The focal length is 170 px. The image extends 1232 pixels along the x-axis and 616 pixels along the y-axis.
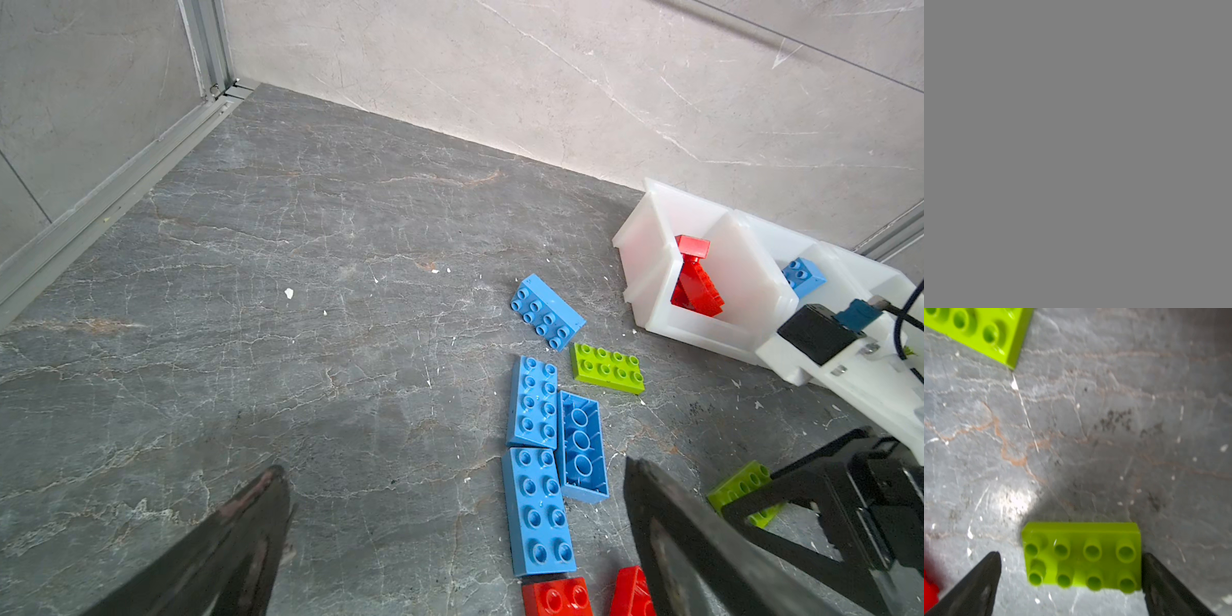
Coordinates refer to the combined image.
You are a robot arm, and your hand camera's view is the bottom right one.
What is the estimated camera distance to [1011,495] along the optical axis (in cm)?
10.3

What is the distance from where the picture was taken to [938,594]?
12.3 centimetres

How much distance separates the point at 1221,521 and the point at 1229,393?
5.7 centimetres

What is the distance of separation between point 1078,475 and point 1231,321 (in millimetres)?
92

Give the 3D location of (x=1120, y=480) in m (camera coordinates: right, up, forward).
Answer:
(0.022, -0.009, 0.092)

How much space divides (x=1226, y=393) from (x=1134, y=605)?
115mm

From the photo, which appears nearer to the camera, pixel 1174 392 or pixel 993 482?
pixel 1174 392

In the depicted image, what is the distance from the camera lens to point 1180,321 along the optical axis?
0.078m

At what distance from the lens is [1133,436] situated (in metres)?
0.088

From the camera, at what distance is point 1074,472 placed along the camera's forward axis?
9.5 centimetres

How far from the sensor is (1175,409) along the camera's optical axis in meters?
0.083

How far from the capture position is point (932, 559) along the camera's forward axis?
0.393 feet

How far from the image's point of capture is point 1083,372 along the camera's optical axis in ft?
0.282

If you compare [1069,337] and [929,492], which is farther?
[929,492]

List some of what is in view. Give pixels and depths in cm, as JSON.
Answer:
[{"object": "lime green brick", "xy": [1082, 564], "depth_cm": 8.8}]

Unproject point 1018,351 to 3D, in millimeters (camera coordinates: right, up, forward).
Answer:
(-31, 53, 86)

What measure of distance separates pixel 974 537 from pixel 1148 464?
116 mm
